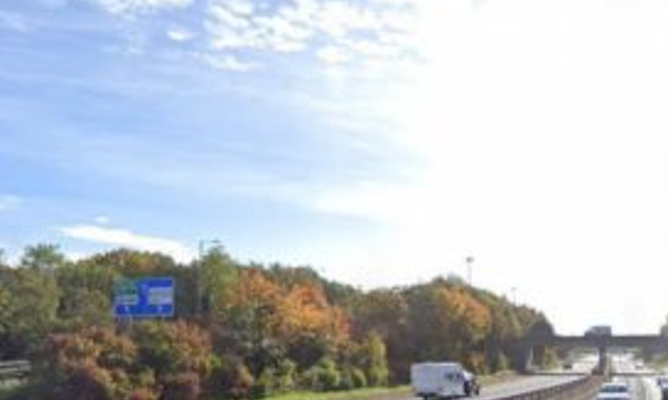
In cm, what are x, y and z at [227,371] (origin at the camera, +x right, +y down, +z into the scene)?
(-588, 951, 5466)

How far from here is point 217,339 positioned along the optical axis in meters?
56.6

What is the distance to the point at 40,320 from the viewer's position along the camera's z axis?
69.5 meters

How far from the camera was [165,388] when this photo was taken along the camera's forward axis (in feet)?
159

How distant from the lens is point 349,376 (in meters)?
72.8

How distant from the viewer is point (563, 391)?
70.2 metres

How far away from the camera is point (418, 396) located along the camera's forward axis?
2514 inches

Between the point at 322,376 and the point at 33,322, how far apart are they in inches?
811

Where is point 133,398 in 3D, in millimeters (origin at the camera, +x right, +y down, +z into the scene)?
(-8870, 8845, 43959)

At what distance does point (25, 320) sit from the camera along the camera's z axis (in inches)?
2755

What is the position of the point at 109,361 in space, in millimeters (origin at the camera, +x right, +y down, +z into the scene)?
(-9958, 7215, 44058)

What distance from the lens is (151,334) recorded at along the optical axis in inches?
1908

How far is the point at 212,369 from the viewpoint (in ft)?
174
